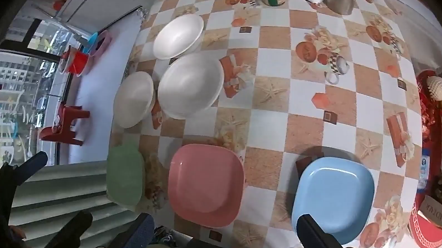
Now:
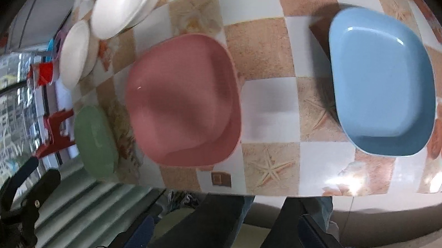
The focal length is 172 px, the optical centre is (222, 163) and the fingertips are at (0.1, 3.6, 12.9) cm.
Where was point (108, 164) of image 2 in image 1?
[132, 197]
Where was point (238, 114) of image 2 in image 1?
[238, 204]
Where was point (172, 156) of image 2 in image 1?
[188, 212]
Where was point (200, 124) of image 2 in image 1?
[213, 201]
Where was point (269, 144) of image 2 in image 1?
[250, 224]
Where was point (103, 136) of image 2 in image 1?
[137, 175]
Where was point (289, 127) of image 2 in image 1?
[265, 217]
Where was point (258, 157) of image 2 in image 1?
[242, 229]
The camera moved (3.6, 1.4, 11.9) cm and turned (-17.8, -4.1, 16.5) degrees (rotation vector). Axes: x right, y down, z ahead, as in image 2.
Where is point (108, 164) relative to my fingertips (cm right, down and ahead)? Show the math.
Same point in image 1: (132, 197)
Lens distortion: too large to triangulate
Estimated depth ≈ 24.8 cm
Right of the camera ≈ -19.7 cm
Down from the camera ≈ 0.2 cm
Offset = (right, down, depth) − fingertips = (-19.7, 0.2, 24.8) − (0.1, 3.6, 12.9) = (-19.8, -3.4, 11.9) cm
Between the fingers? no
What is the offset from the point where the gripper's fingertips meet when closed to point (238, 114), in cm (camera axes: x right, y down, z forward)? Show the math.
Same point in image 1: (238, 204)
Lens distortion: too large to triangulate
Estimated depth ≈ 15.1 cm
Right of the camera ≈ 1.4 cm
Down from the camera ≈ -4.5 cm
Offset = (right, down, depth) − fingertips = (1.4, -4.5, 15.1) − (0.1, 3.6, 12.9) = (1.3, -8.1, 2.2) cm
Between the fingers? no
